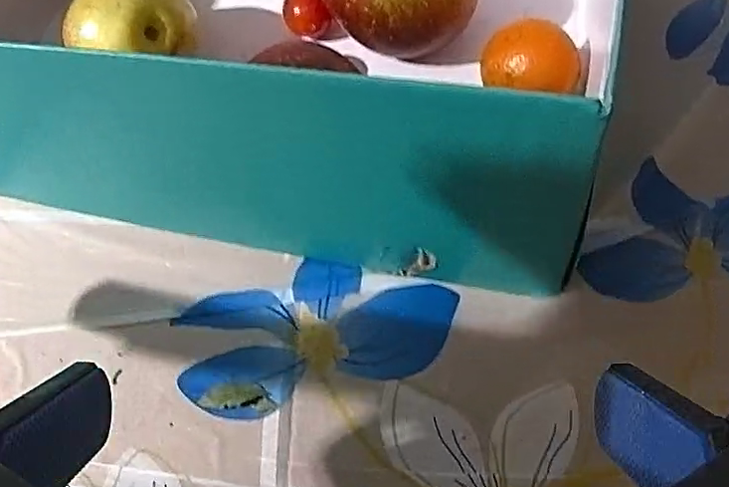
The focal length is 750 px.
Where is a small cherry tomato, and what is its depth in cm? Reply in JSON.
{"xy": [303, 9], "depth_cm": 34.2}
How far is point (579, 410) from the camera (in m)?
0.242
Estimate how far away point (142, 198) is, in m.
0.279
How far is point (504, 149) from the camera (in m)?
0.202
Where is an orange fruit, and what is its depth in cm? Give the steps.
Position in the image: (530, 54)
Edges: (482, 50), (579, 58)
Size in the image = sqrt((579 - 482)**2 + (58 - 50)**2) = 97 px
Real size ~ 4.0 cm
Depth = focal length * real size / size in the image = 750 * 4.0 / 97 = 30.9 cm
